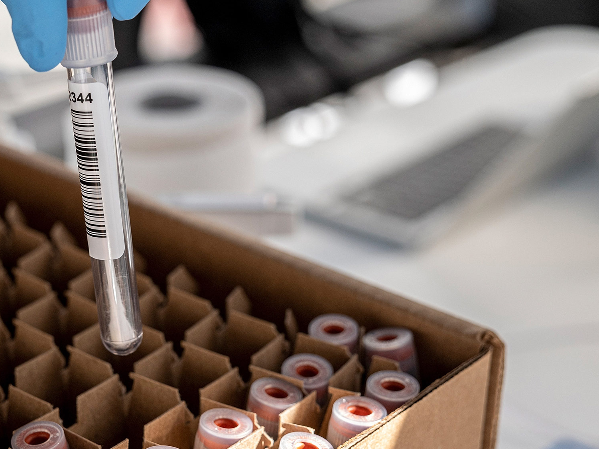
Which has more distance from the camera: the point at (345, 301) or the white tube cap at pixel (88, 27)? The point at (345, 301).
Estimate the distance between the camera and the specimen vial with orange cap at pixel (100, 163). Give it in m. 0.406 m.
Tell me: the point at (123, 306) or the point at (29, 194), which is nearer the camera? The point at (123, 306).
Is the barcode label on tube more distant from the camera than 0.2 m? Yes.
